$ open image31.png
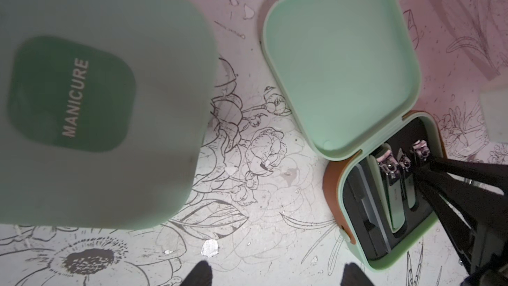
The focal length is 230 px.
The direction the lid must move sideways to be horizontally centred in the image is left.
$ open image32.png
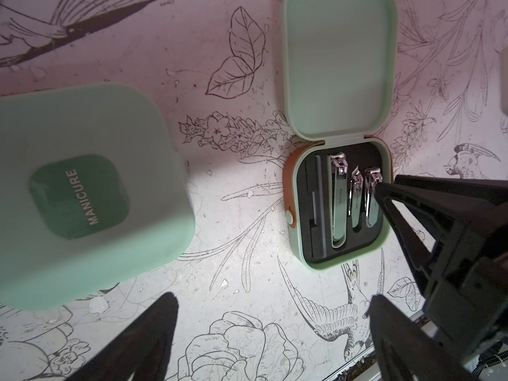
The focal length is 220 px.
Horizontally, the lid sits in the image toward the right.
